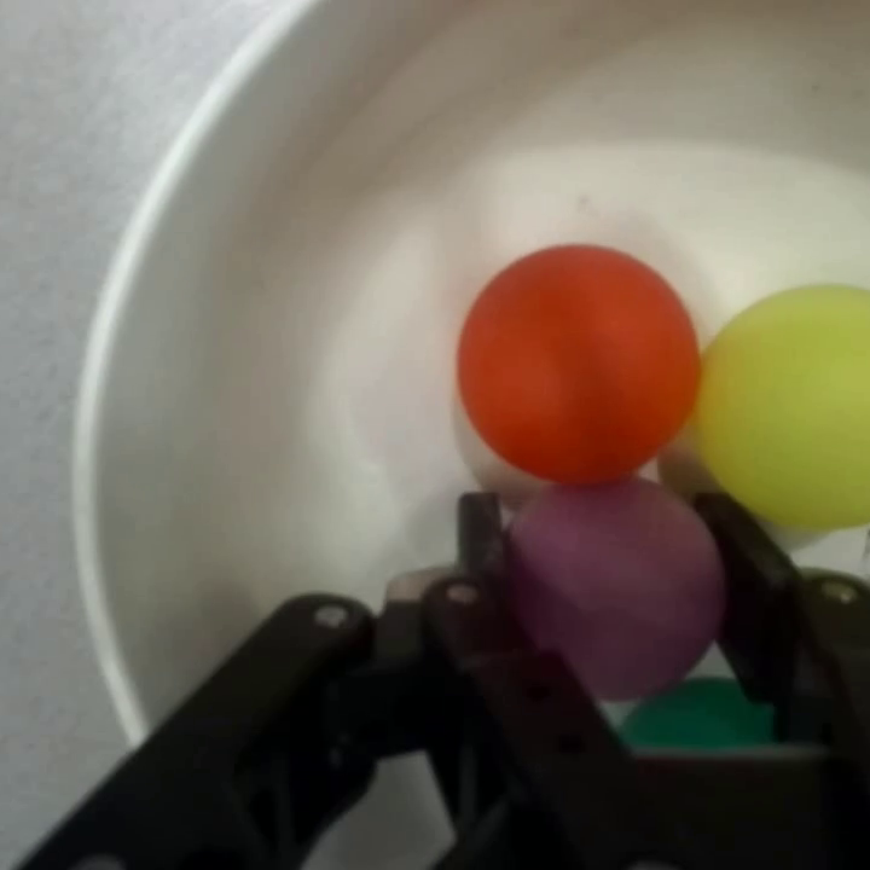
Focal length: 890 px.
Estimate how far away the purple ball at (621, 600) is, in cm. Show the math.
True size ≈ 3.5 cm
Edges: (608, 484), (633, 699)
Size in the image = √((633 − 608)² + (699 − 484)²) = 216 px
Depth = focal length × true size / size in the image = 890 × 3.5 / 216 = 14.4 cm
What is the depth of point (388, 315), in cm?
16.3
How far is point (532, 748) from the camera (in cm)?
8.8
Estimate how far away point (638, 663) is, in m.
0.14
